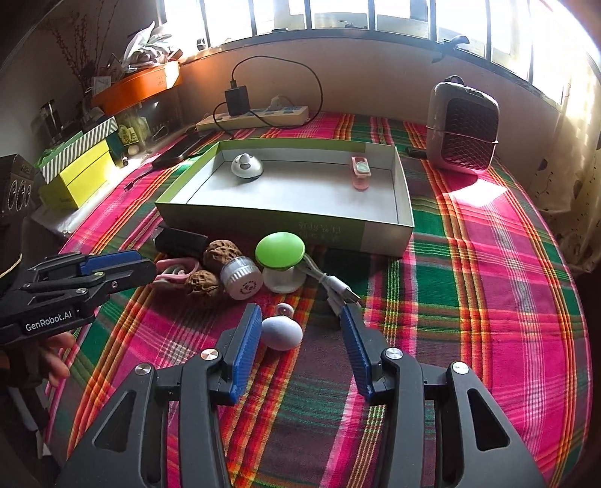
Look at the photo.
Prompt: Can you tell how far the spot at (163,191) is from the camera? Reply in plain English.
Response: The distance between the lens and the spot at (163,191) is 289 millimeters.

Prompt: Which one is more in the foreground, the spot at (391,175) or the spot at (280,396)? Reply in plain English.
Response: Of the spot at (391,175) and the spot at (280,396), the one in front from the camera's view is the spot at (280,396).

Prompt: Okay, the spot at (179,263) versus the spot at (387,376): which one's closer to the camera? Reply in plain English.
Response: In the comparison between the spot at (179,263) and the spot at (387,376), the closer to the camera is the spot at (387,376).

